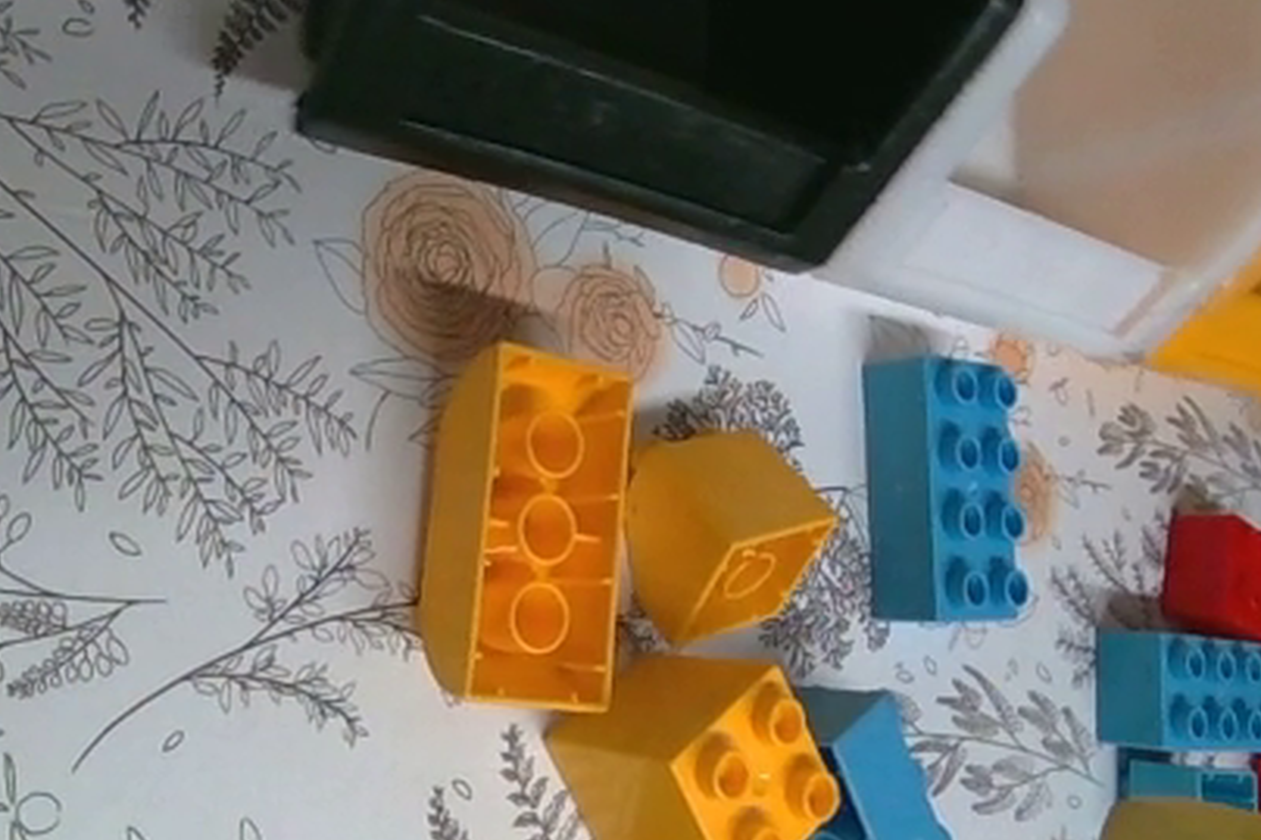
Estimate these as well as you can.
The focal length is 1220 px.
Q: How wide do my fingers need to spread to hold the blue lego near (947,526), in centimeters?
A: Around 3.7 cm across.
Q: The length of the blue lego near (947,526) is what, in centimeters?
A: around 6.1 cm
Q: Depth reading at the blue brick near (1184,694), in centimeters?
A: I'd estimate 33.3 cm.
